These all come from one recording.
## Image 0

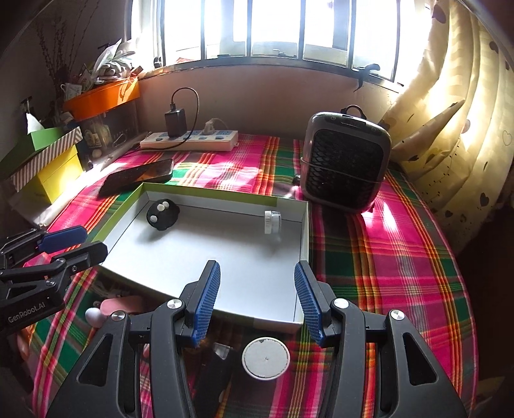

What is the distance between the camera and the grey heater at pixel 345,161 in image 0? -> 0.224m
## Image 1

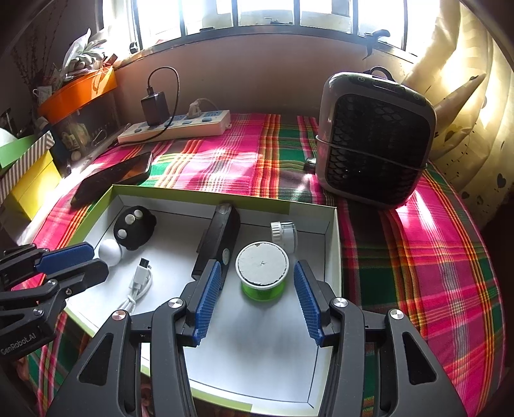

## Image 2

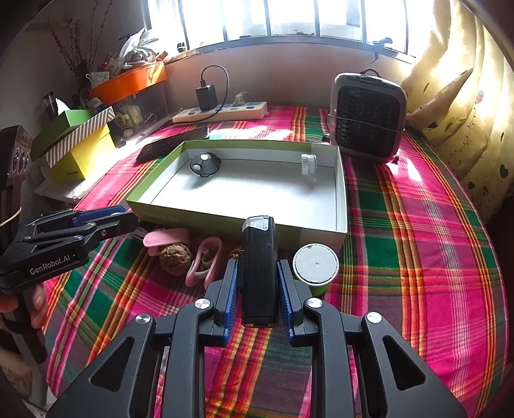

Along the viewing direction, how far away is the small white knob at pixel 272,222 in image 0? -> 0.222m
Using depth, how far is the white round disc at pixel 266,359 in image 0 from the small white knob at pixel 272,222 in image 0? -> 0.144m
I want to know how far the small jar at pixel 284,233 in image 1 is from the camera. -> 0.144m
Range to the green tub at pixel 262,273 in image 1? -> 0.119m
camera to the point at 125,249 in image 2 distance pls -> 0.200m
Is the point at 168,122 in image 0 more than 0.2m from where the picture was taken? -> yes
